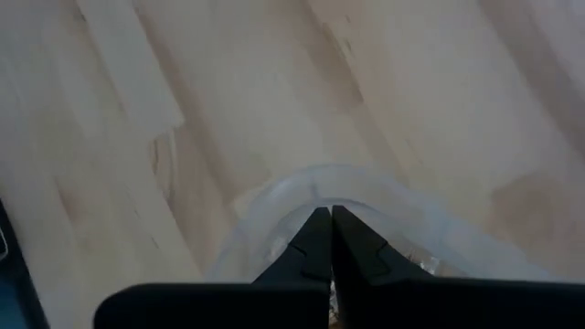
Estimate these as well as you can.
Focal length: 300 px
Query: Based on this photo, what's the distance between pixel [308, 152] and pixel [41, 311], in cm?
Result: 28.2 cm
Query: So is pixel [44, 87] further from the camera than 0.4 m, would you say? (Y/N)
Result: N
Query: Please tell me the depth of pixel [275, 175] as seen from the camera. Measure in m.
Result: 0.243 m
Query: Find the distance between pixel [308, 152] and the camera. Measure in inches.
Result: 9.4 in
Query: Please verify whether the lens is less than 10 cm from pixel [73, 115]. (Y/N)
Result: N
